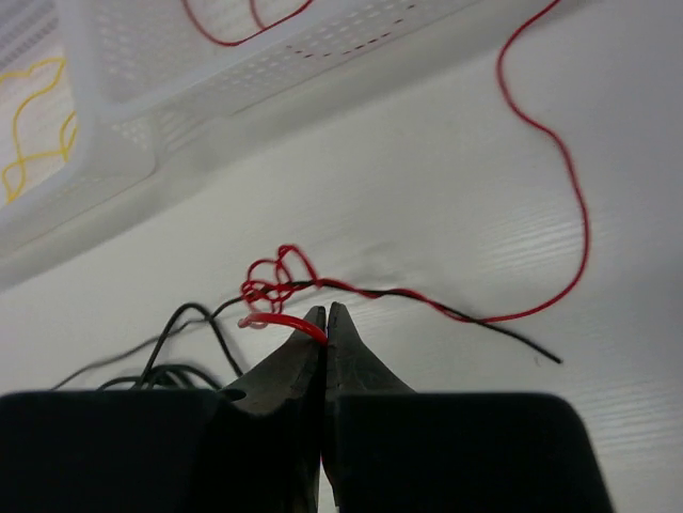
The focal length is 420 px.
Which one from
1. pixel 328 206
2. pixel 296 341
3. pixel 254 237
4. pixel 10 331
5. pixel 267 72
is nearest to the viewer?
pixel 296 341

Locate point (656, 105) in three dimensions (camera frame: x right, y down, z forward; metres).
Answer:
(0.195, -0.096, 0.259)

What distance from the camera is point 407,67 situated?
31.7cm

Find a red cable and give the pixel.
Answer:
(280, 321)

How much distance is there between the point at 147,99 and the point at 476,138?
22.2 centimetres

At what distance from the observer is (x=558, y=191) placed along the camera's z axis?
0.28 meters

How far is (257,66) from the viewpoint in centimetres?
28.0

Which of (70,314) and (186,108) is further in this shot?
(70,314)

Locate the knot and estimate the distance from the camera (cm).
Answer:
(274, 281), 34.8 cm

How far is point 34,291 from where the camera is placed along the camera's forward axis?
1.485 ft

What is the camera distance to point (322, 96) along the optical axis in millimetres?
341

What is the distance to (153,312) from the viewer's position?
393mm

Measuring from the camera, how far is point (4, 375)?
0.46 meters

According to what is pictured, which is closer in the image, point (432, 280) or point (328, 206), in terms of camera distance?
point (432, 280)

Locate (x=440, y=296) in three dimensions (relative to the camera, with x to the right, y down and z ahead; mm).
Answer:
(69, 26, 300)

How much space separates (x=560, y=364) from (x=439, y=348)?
0.256ft

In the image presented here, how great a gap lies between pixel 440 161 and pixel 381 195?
49 millimetres

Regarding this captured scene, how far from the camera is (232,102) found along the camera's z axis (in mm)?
334

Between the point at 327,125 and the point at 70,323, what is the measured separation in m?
0.33
